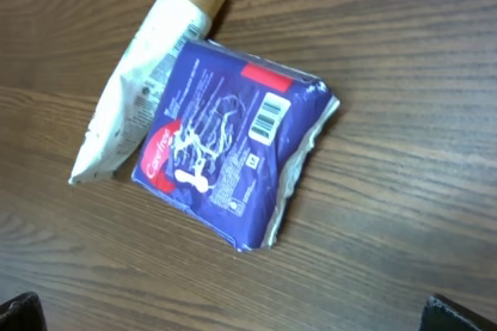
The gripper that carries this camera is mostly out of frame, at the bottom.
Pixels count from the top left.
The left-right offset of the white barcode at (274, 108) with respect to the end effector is 2.9 cm to the right.
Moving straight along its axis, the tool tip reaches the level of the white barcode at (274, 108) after 18.4 cm.
